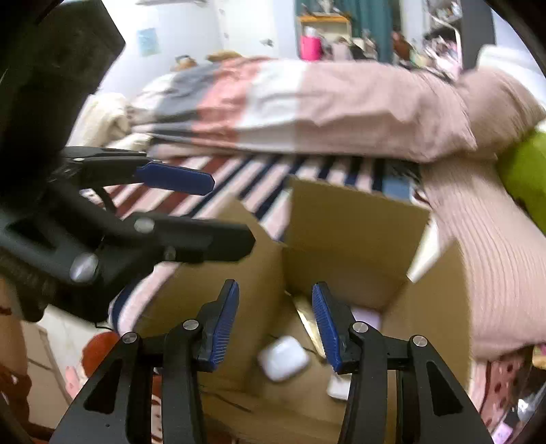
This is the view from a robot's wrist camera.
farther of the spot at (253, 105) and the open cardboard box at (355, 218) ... spot at (253, 105)
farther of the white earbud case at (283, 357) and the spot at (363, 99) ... spot at (363, 99)
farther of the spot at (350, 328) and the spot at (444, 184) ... spot at (444, 184)
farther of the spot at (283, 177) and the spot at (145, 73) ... spot at (145, 73)
